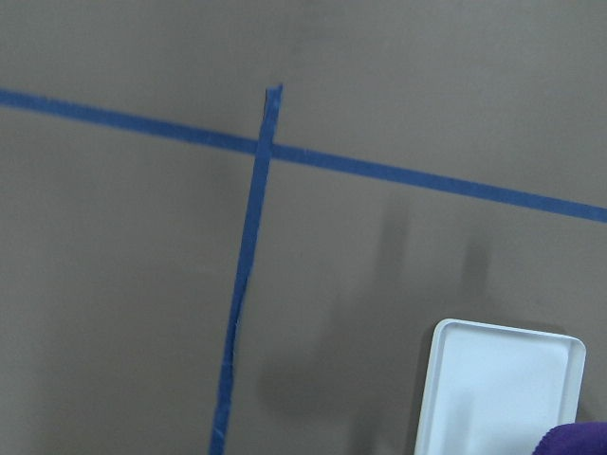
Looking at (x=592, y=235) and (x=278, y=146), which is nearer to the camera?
(x=278, y=146)

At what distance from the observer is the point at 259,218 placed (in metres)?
0.284

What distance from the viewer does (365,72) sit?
11.38 inches

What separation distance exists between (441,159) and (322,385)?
0.558 ft

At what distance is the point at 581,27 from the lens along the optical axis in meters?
0.305

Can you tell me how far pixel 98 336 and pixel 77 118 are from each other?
0.446 feet

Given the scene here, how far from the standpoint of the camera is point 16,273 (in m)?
0.269

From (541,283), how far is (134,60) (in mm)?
307

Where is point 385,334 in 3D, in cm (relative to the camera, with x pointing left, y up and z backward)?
(-5.5, -7.0, -29.5)

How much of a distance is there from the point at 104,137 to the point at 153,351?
137 millimetres

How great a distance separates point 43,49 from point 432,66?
245 millimetres

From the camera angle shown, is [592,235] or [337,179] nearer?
[337,179]

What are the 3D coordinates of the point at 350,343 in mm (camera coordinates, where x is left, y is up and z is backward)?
(-31, -75, -293)

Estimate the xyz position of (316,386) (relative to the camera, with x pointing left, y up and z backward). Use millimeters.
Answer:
(-8, -103, -291)

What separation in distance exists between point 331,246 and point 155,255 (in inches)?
4.43

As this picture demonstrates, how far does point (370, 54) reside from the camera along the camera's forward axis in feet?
0.948

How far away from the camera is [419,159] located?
29.5 centimetres

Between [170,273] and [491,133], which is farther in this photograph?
[491,133]

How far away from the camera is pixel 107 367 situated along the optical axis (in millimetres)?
276

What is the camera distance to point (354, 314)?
293mm

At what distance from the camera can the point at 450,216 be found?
0.979 ft
